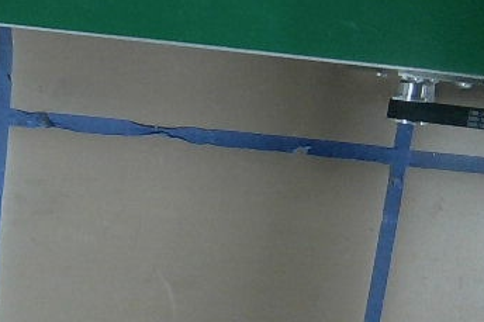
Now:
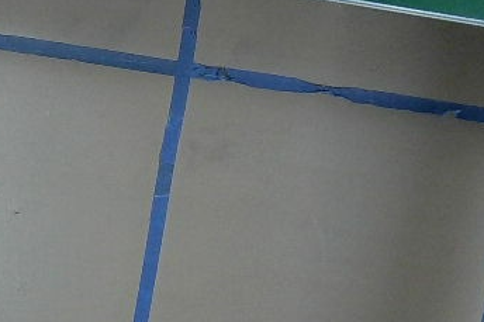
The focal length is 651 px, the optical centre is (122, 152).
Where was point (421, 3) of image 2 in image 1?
[223, 41]
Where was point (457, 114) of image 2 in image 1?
[308, 150]
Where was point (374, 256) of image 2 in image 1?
[230, 309]
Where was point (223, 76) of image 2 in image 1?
[44, 122]
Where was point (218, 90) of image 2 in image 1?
[41, 138]
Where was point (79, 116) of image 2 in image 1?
out of view
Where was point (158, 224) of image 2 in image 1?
out of view
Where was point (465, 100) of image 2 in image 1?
[316, 135]
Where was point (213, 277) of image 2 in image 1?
out of view
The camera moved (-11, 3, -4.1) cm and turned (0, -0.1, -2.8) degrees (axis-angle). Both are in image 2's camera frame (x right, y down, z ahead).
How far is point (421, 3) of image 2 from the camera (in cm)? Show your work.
Match in image 1: (223, 41)
Lens distortion: small
Corrected for the turn = (223, 41) rotated by (0, 0.1, 2.8) degrees = (229, 46)
Disparity in x = 229 − 421 = -192 px
Pixels from centre = 229 − 122 = 107 px
Depth = (focal length × move right − pixels from centre × move ahead) ÷ disparity = (651 × (-11) − 107 × (-4.1)) ÷ (-192) = (-7161 − (-438.7)) ÷ (-192) = -6722.3 ÷ (-192) = 35.0 cm
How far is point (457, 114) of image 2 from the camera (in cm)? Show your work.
Match in image 1: (308, 150)
Lens distortion: small
Corrected for the turn = (308, 150) rotated by (0, 0.1, 2.8) degrees = (309, 159)
Disparity in x = 309 − 457 = -148 px
Pixels from centre = 309 − 122 = 187 px
Depth = (focal length × move right − pixels from centre × move ahead) ÷ disparity = (651 × (-11) − 187 × (-4.1)) ÷ (-148) = (-7161 − (-766.7)) ÷ (-148) = -6394.3 ÷ (-148) = 43.2 cm
